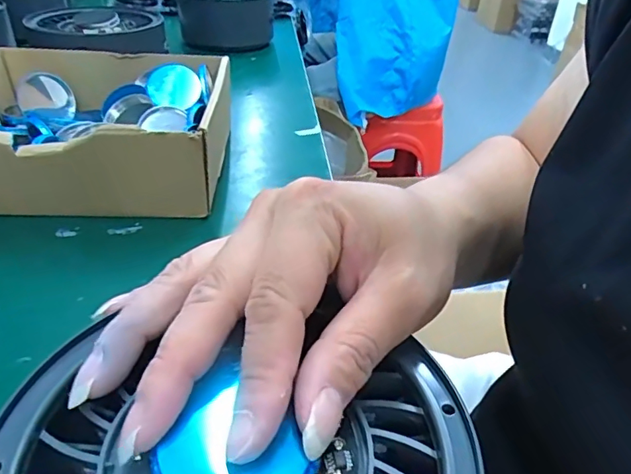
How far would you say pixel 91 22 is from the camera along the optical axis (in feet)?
1.78

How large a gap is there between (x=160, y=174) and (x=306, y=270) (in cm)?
21.6

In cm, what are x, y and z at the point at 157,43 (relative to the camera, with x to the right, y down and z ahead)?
(-17.8, -21.8, 56.3)

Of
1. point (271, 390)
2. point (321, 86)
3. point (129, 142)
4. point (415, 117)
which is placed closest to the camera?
point (271, 390)

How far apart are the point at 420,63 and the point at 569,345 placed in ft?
3.81

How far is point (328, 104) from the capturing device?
1164 millimetres

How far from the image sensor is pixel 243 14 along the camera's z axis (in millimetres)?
718

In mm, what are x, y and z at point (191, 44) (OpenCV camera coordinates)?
(-189, -292, 758)

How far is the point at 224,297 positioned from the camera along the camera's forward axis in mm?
160

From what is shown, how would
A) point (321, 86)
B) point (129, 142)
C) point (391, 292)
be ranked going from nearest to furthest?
1. point (391, 292)
2. point (129, 142)
3. point (321, 86)

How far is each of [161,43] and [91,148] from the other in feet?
0.97

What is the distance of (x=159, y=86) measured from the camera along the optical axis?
433 mm

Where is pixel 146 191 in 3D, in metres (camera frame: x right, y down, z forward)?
(-0.117, -0.032, 0.346)

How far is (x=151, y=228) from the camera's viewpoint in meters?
0.35

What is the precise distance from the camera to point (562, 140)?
0.24 m

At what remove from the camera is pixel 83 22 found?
0.54 metres

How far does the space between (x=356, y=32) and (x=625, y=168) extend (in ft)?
3.72

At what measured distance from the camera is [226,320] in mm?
159

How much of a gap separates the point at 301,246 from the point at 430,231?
5.3 cm

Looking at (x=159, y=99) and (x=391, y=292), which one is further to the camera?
(x=159, y=99)

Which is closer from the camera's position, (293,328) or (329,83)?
(293,328)

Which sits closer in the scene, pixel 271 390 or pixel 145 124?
pixel 271 390

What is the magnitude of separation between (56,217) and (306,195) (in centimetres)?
26.3
